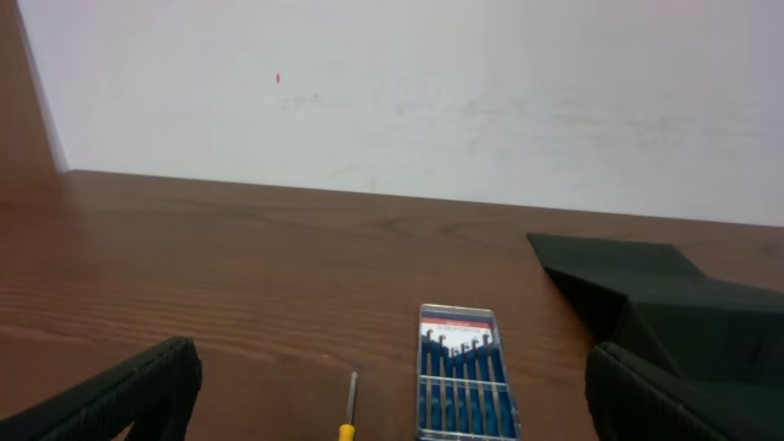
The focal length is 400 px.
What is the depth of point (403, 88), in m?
0.558
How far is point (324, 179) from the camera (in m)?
0.631
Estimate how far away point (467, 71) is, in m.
0.540
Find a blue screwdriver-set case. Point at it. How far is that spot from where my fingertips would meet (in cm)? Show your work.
Where the fingertips would meet: at (391, 362), depth: about 9.5 cm
Blue screwdriver-set case: at (467, 406), depth: about 28.1 cm
Forward = object depth - fingertip depth = 28.1 - 9.5 = 18.6 cm
Right of the fingertips: about 5.2 cm
Down from the fingertips: about 9.7 cm
Total distance = sqrt(forward^2 + right^2 + down^2) = sqrt(18.6^2 + 5.2^2 + 9.7^2) = 21.6 cm
